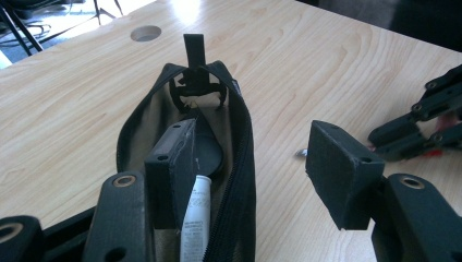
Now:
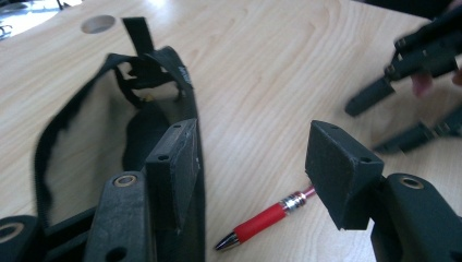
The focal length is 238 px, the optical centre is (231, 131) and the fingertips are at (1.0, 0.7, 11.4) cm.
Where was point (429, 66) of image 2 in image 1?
[456, 105]
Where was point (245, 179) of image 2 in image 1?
[279, 187]
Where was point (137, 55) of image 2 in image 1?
[188, 66]
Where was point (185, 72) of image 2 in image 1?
[237, 86]
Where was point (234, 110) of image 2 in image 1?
[270, 123]
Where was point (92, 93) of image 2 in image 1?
[151, 99]
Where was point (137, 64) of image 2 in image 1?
[188, 74]
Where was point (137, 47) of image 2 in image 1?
[190, 59]
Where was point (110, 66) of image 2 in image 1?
[168, 75]
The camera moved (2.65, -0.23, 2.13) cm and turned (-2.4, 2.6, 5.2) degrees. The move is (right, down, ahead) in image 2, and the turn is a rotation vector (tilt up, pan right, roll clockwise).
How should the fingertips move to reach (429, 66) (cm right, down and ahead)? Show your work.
Same point in image 1: (456, 105)
Lens distortion: too large to triangulate
Depth ≈ 18.5 cm
Right of the camera ≈ 15.7 cm
Down from the camera ≈ -5.1 cm
Offset = (right, down, depth) − fingertips = (15.7, -5.1, 18.5) − (1.0, 0.7, 11.4) = (14.7, -5.8, 7.1) cm
If I closed now, would that point be between the fingertips? no
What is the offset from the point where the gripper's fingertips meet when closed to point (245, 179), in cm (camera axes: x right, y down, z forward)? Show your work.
Same point in image 1: (279, 187)
Lens distortion: small
With the camera's turn undone = (279, 187) rotated by (2.4, -2.6, -5.2) degrees = (272, 172)
Parallax in x = 272 − 245 = 27 px
Pixels from centre = 272 − 231 = 41 px
Depth = (focal length × move right − pixels from centre × move ahead) / parallax = (238 × 2.65 − 41 × 2.13) / 27 = (630.7 − 87.33) / 27 = 543.37 / 27 = 20.1 cm
Right of the camera = (x − centre x) × depth / focal length = (245 − 231) × 20.1 / 238 = 1.2 cm
Down from the camera = (y − centre y) × depth / focal length = (179 − 131) × 20.1 / 238 = 4.1 cm
Offset = (right, down, depth) − fingertips = (1.2, 4.1, 20.1) − (1.0, 0.7, 11.4) = (0.2, 3.4, 8.7) cm
If I closed now, would that point be between the fingertips? no
